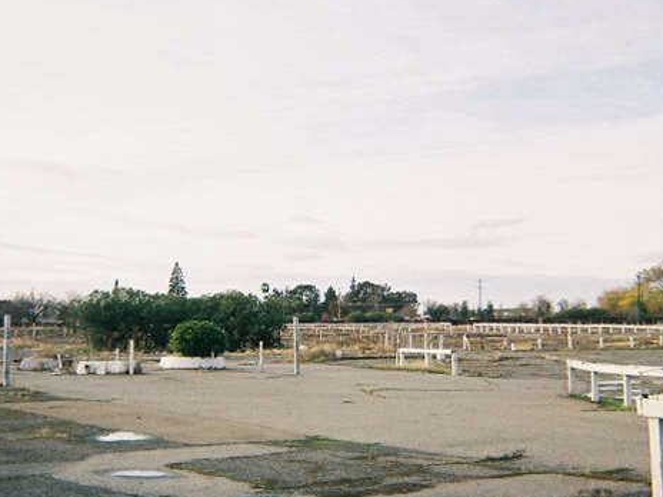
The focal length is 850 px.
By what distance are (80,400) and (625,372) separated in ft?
36.8

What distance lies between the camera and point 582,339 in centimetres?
5769

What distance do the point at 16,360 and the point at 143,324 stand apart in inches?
527

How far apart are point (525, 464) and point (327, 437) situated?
351 centimetres

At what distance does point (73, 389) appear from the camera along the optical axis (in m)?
22.1

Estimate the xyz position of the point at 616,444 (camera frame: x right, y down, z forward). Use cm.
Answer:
(362, 250, 1074)

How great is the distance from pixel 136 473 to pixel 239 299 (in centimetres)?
4485

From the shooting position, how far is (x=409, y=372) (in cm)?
2869

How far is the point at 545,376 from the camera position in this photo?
2597cm

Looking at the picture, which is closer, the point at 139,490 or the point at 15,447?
the point at 139,490

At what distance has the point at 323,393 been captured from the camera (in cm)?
2025

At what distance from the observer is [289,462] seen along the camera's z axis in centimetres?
976

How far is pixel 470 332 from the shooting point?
7179 centimetres

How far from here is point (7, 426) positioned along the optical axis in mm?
13449

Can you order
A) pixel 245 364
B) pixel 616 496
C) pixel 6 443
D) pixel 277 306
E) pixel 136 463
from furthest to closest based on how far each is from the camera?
1. pixel 277 306
2. pixel 245 364
3. pixel 6 443
4. pixel 136 463
5. pixel 616 496

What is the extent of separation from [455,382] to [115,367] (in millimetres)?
11826

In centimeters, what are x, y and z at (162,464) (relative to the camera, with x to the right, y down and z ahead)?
(-191, 245, 961)

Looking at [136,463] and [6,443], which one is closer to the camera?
[136,463]

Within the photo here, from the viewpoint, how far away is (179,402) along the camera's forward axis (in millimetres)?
18155

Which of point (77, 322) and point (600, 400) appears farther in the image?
point (77, 322)

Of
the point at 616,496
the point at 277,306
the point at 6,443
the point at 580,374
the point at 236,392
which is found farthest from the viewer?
the point at 277,306

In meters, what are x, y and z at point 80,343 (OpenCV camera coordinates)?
(-17.87, 6.78, 60.59)

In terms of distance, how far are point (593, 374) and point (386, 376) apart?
32.8 ft
